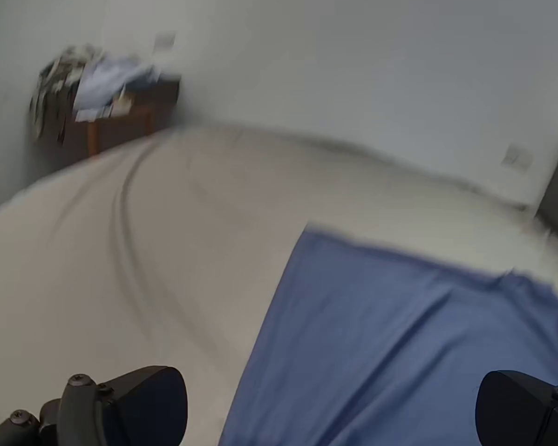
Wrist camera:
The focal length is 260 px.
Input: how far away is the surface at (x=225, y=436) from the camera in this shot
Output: 0.195 m.
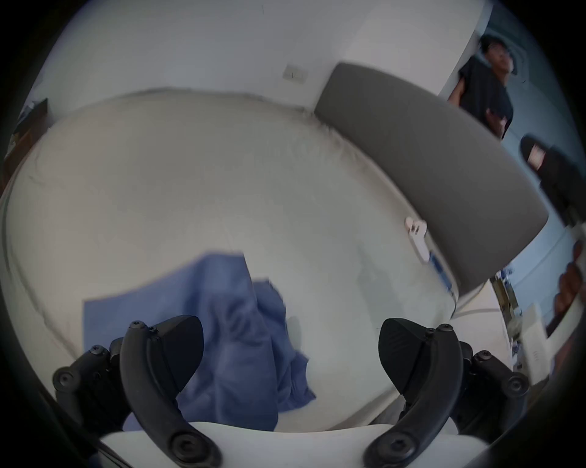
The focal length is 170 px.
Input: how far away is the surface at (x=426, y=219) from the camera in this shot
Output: 0.571 m.
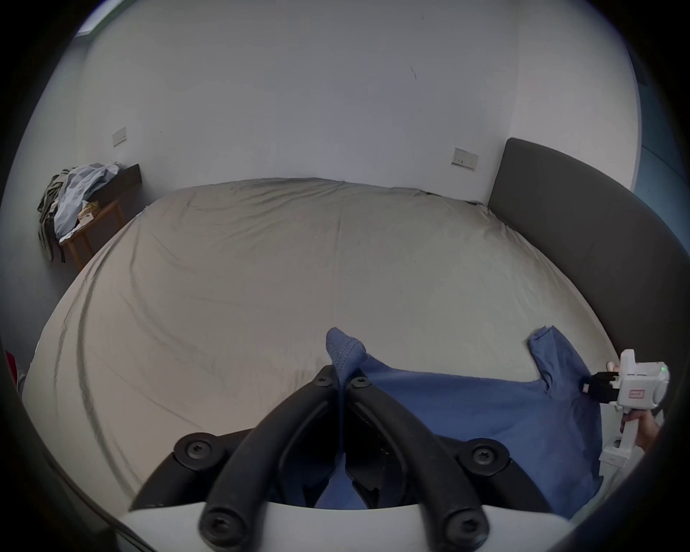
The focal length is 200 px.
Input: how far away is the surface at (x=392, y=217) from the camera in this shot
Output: 0.685 m.
